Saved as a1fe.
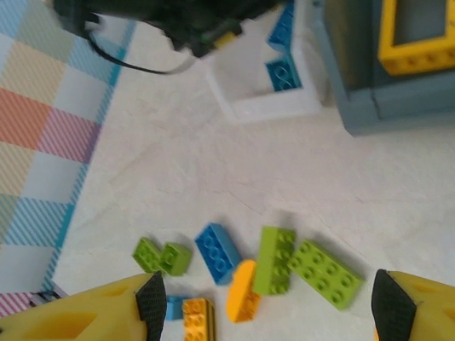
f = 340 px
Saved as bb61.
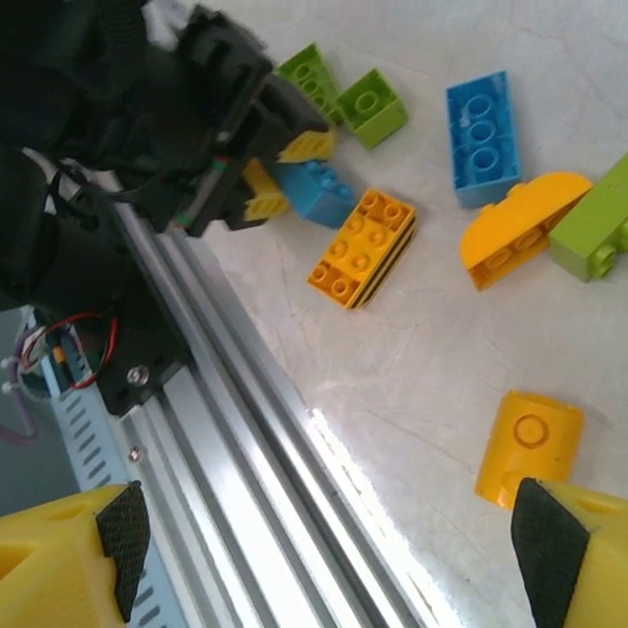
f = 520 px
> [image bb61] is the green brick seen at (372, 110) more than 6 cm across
no
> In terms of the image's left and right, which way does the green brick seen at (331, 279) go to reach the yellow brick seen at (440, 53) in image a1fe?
right
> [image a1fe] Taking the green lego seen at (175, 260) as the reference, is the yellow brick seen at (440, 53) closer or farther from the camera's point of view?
closer
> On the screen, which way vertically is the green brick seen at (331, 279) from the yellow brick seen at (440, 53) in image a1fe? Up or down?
down
